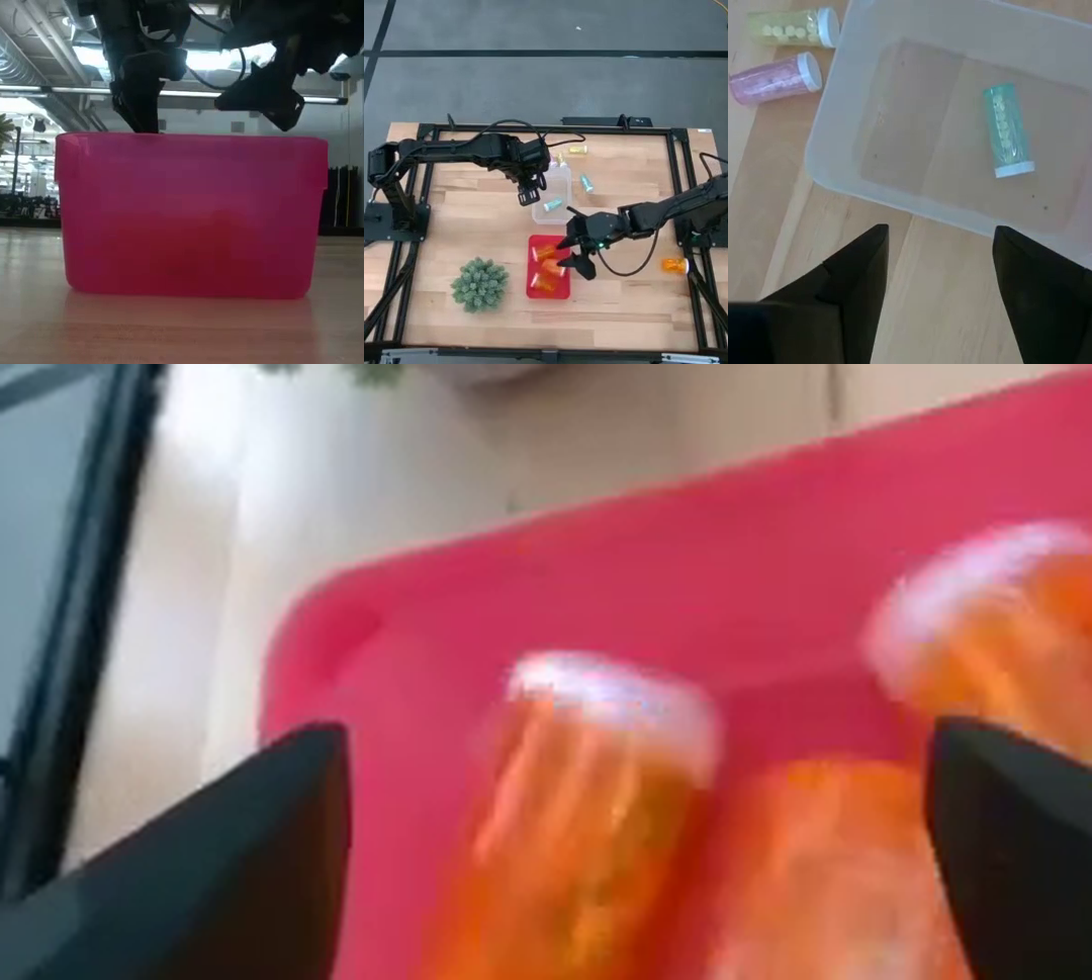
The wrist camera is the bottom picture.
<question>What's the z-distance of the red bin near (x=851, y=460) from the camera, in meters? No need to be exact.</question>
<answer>0.20 meters.</answer>
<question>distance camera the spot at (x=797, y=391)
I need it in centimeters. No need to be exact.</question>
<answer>About 29 centimeters from the camera.</answer>
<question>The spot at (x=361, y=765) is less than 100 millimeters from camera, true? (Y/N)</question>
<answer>N</answer>
